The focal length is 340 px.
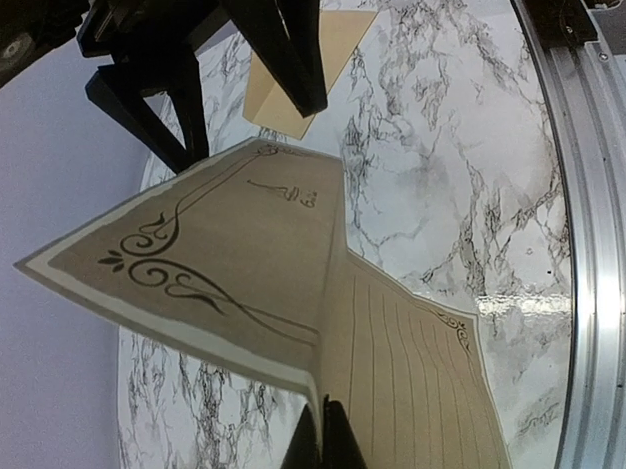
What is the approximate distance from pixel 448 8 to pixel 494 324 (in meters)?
0.368

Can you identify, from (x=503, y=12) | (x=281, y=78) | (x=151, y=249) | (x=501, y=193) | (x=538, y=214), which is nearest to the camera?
(x=151, y=249)

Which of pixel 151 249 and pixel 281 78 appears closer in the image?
pixel 151 249

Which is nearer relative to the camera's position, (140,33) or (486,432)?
(140,33)

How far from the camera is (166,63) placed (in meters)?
0.162

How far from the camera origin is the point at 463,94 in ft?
0.998

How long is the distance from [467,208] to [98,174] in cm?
66.2

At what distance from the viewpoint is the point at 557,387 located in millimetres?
202

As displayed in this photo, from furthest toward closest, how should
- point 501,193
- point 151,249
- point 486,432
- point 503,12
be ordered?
point 503,12, point 501,193, point 486,432, point 151,249

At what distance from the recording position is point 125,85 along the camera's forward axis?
0.139 metres

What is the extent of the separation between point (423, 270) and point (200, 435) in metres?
0.374

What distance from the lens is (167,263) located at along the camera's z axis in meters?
0.074

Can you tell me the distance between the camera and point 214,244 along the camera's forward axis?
8.6 cm

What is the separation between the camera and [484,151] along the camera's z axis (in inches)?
11.08

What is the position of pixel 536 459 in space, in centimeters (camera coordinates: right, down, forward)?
(18.3, 18.5, 19.2)

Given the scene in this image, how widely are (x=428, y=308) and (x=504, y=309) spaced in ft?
0.221

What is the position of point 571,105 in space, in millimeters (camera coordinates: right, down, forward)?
(243, -123, 238)

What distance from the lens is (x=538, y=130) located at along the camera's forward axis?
254 mm

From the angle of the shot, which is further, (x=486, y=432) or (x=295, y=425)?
(x=295, y=425)

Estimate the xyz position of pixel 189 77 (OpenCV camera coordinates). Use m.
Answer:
(-0.072, -0.091, 0.173)

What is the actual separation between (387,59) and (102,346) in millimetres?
704

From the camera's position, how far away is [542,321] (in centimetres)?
22.3

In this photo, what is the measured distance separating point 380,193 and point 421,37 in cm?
20.7
